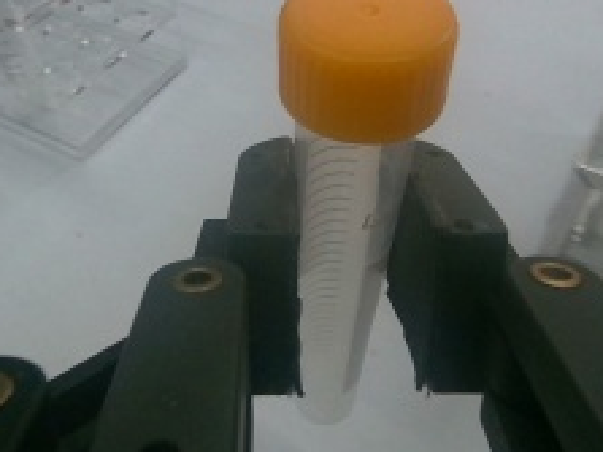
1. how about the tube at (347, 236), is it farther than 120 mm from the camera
No.
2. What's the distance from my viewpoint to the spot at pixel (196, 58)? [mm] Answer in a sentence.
The z-distance from the camera to the spot at pixel (196, 58) is 309 mm.
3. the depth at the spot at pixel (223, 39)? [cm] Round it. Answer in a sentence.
The z-distance from the camera to the spot at pixel (223, 39) is 32 cm.
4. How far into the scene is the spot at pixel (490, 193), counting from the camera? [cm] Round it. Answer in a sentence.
In camera coordinates, the spot at pixel (490, 193) has a depth of 24 cm.
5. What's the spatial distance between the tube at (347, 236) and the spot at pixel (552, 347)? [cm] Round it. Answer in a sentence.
The direct distance between the tube at (347, 236) and the spot at pixel (552, 347) works out to 3 cm.
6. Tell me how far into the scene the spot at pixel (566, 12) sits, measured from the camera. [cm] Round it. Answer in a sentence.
The camera sees the spot at pixel (566, 12) at a depth of 32 cm.
